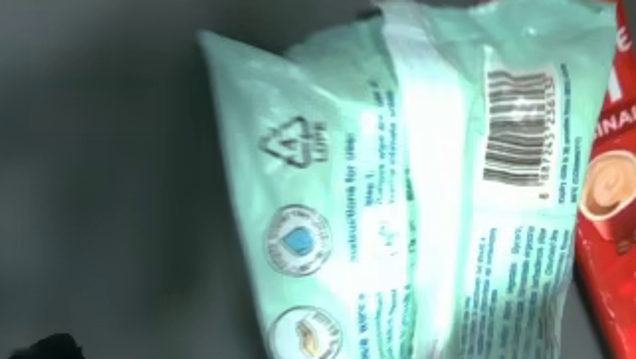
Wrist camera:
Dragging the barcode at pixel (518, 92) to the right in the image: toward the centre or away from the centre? Away from the centre
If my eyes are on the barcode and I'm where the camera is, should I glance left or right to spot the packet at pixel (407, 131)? Left
